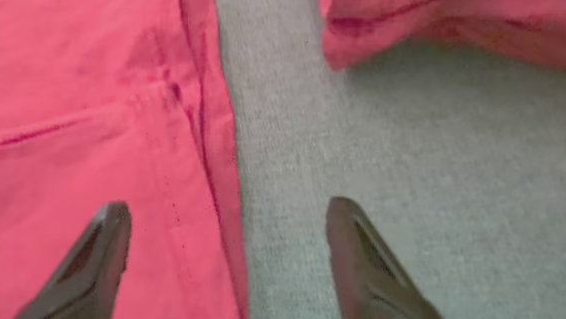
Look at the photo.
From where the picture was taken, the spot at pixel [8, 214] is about 16 centimeters away.
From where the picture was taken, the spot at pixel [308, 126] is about 18 centimeters away.
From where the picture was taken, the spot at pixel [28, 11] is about 22 centimeters away.
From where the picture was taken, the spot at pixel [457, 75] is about 19 centimeters away.
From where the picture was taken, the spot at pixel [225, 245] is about 15 centimeters away.
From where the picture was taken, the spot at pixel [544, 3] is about 16 centimeters away.
